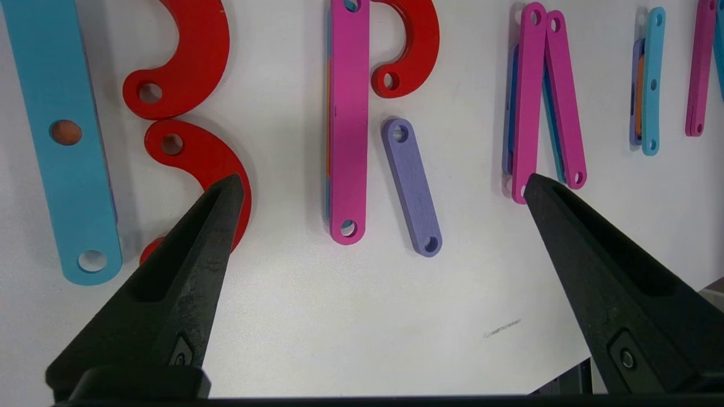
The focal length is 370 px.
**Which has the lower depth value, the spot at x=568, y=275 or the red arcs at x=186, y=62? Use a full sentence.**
Of the spot at x=568, y=275 and the red arcs at x=186, y=62, nearest the camera position is the spot at x=568, y=275.

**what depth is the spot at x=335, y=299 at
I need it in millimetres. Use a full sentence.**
The spot at x=335, y=299 appears at a camera distance of 209 mm.

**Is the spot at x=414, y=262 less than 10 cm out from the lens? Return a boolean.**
false

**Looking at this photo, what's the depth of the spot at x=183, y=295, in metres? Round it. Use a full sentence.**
Looking through the camera, the spot at x=183, y=295 is about 0.08 m away.

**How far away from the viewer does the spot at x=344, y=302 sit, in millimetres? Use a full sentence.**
Seen from the camera, the spot at x=344, y=302 lies at a depth of 212 mm.

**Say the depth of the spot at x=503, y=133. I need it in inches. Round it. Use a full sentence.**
The estimated depth of the spot at x=503, y=133 from the camera is 10 in.

